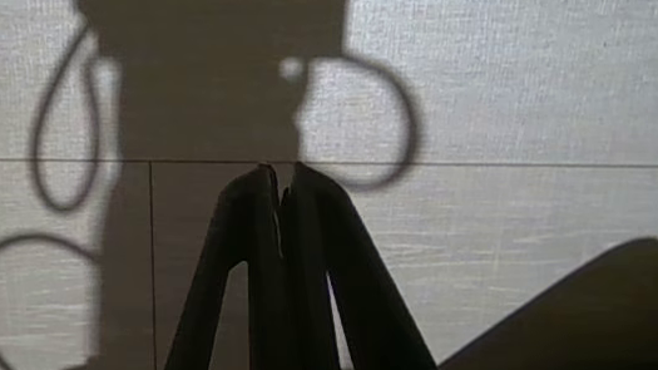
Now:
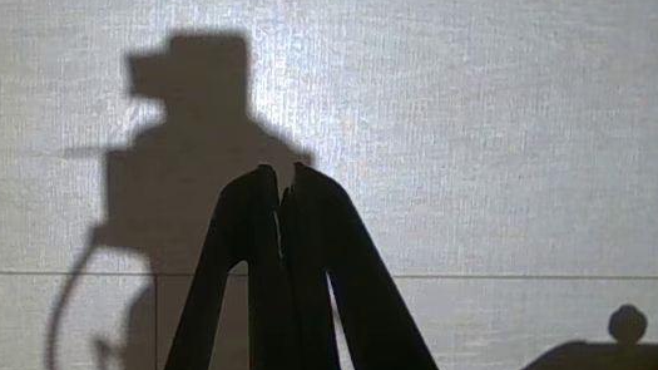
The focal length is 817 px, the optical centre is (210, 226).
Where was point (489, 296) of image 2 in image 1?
[549, 187]
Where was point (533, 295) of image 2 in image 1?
[601, 186]
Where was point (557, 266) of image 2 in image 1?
[635, 153]
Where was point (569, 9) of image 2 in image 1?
out of view
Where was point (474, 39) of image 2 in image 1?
out of view
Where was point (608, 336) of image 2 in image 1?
out of view
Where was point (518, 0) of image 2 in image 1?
out of view
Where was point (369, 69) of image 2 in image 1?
out of view
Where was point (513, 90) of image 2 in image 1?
out of view
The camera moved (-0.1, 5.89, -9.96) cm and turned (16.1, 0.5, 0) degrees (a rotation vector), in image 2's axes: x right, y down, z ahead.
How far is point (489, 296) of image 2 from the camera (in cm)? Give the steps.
In image 1: (549, 187)
Lens distortion: small
With the camera's turn undone = (549, 187) rotated by (-16.1, -0.5, 0) degrees = (550, 420)
Disparity in y = 420 − 296 = 124 px
Pixels from centre = 420 − 226 = 194 px
Depth = (focal length × move down − pixels from centre × move ahead) ÷ disparity = (817 × 5.89 − 194 × (-9.96)) ÷ 124 = (4812.13 − (-1932.24)) ÷ 124 = 6744.37 ÷ 124 = 54.4 cm
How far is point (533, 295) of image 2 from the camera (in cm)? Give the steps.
In image 1: (601, 186)
Lens distortion: small
With the camera's turn undone = (601, 186) rotated by (-16.1, -0.5, 0) degrees = (602, 419)
Disparity in y = 419 − 295 = 124 px
Pixels from centre = 419 − 226 = 193 px
Depth = (focal length × move down − pixels from centre × move ahead) ÷ disparity = (817 × 5.89 − 193 × (-9.96)) ÷ 124 = (4812.13 − (-1922.28)) ÷ 124 = 6734.41 ÷ 124 = 54.3 cm
